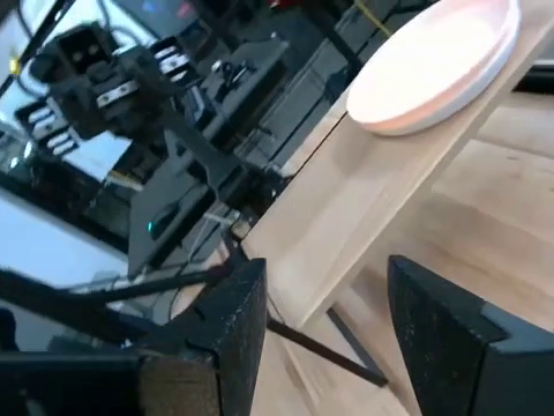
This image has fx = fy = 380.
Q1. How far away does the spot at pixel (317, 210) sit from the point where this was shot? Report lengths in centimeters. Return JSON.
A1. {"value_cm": 41.6}

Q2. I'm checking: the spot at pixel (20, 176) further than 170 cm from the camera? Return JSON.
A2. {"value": true}

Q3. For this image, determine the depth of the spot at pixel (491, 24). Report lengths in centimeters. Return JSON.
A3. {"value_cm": 35.2}

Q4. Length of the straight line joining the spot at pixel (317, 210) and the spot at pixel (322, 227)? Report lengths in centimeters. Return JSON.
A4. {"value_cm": 2.9}

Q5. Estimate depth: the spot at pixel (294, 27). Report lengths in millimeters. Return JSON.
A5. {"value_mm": 3031}

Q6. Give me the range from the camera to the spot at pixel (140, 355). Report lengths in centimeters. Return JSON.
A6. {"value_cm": 3.7}

